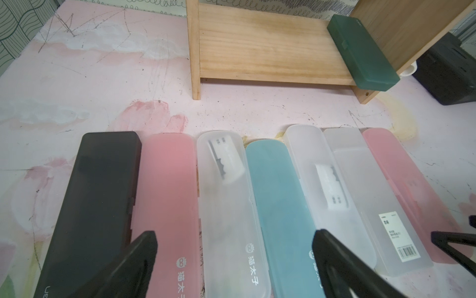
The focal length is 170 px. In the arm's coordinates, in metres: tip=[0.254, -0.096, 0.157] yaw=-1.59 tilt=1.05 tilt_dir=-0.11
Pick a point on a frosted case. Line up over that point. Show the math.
Frosted case: at (235, 264)
Spot straight below the gripper: (219, 250)
Offset right in the picture ≈ 0.019 m
Offset up in the picture ≈ -0.013 m
Picture right, in the arm's axes = (cos(yaw), sin(yaw)) = (cos(-1.59), sin(-1.59)) = (-0.019, -1.000)
Picture up, in the arm's axes = (-sin(yaw), cos(yaw)) = (1.000, -0.019)
Move = offset right × picture right + offset up × picture up = 0.019 × (-0.019, -1.000) + (-0.013) × (1.000, -0.019) = (-0.013, -0.019) m
Target = tip + move = (0.254, -0.096) + (-0.013, -0.019) = (0.241, -0.115) m
Distance to move = √((-0.013)² + (-0.019)²) = 0.023 m
Lined up before the move (within 0.02 m)? 0.023 ≥ 0.02, so no
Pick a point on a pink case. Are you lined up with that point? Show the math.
Pink case: at (166, 207)
Spot straight below the gripper: (219, 250)
Offset right in the picture ≈ -0.069 m
Offset up in the picture ≈ 0.043 m
Picture right, in the arm's axes = (cos(yaw), sin(yaw)) = (cos(-1.59), sin(-1.59)) = (-0.019, -1.000)
Picture up, in the arm's axes = (-sin(yaw), cos(yaw)) = (1.000, -0.019)
Move = offset right × picture right + offset up × picture up = -0.069 × (-0.019, -1.000) + 0.043 × (1.000, -0.019) = (0.044, 0.068) m
Target = tip + move = (0.254, -0.096) + (0.044, 0.068) = (0.298, -0.028) m
Distance to move = √(0.044² + 0.068²) = 0.081 m
Lined up (within 0.02 m)? 0.081 ≥ 0.02, so no
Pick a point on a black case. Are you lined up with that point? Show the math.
Black case: at (91, 235)
Spot straight below the gripper: (219, 250)
Offset right in the picture ≈ -0.140 m
Offset up in the picture ≈ 0.012 m
Picture right, in the arm's axes = (cos(yaw), sin(yaw)) = (cos(-1.59), sin(-1.59)) = (-0.019, -1.000)
Picture up, in the arm's axes = (-sin(yaw), cos(yaw)) = (1.000, -0.019)
Move = offset right × picture right + offset up × picture up = -0.140 × (-0.019, -1.000) + 0.012 × (1.000, -0.019) = (0.015, 0.140) m
Target = tip + move = (0.254, -0.096) + (0.015, 0.140) = (0.269, 0.044) m
Distance to move = √(0.015² + 0.140²) = 0.141 m
Lined up (within 0.02 m)? 0.141 ≥ 0.02, so no
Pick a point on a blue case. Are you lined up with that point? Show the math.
Blue case: at (286, 222)
Spot straight below the gripper: (219, 250)
Offset right in the picture ≈ 0.090 m
Offset up in the picture ≈ 0.031 m
Picture right, in the arm's axes = (cos(yaw), sin(yaw)) = (cos(-1.59), sin(-1.59)) = (-0.019, -1.000)
Picture up, in the arm's axes = (-sin(yaw), cos(yaw)) = (1.000, -0.019)
Move = offset right × picture right + offset up × picture up = 0.090 × (-0.019, -1.000) + 0.031 × (1.000, -0.019) = (0.029, -0.091) m
Target = tip + move = (0.254, -0.096) + (0.029, -0.091) = (0.283, -0.187) m
Distance to move = √(0.029² + (-0.091)²) = 0.096 m
Lined up (within 0.02 m)? 0.096 ≥ 0.02, so no
